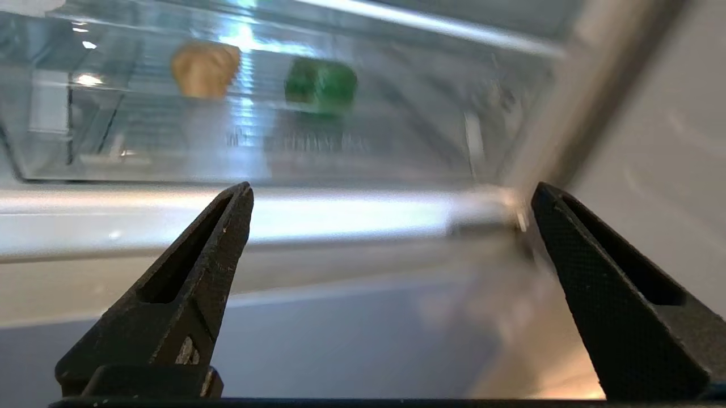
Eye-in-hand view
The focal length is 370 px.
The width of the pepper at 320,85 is 5.7 centimetres.
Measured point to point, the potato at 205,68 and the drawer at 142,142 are 7.5 centimetres apart.
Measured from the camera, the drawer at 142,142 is 27.6 centimetres away.
